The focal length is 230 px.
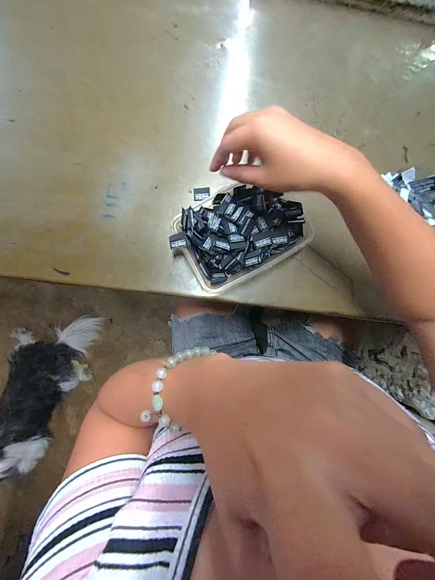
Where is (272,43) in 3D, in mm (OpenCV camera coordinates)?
(84, -379, 351)

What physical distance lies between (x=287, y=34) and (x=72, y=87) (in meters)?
0.338

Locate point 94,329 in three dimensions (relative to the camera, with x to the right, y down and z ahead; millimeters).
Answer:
(-560, 178, 1039)

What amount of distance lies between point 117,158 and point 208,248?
20.8 cm

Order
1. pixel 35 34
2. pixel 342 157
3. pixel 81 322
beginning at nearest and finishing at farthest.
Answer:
pixel 342 157 < pixel 35 34 < pixel 81 322

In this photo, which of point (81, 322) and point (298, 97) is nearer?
point (298, 97)

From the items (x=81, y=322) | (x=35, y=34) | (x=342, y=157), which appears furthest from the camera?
(x=81, y=322)

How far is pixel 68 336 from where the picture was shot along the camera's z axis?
40.30 inches

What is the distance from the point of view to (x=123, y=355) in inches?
40.35

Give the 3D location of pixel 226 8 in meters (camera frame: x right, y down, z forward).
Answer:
(0.013, -0.435, 0.354)

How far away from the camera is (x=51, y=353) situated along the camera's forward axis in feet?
3.336

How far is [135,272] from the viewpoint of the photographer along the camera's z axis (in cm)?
33.2

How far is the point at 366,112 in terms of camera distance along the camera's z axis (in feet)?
1.182

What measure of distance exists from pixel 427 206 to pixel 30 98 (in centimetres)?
60.1

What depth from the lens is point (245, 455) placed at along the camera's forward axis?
127 millimetres

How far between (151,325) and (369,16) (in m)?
1.061

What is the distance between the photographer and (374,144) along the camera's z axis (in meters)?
0.361

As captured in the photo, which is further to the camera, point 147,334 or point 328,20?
point 147,334

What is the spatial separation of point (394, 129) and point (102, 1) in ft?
1.611

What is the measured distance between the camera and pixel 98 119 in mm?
348

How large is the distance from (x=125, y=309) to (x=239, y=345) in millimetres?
733

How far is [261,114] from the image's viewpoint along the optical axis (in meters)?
0.203

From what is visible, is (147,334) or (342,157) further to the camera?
(147,334)
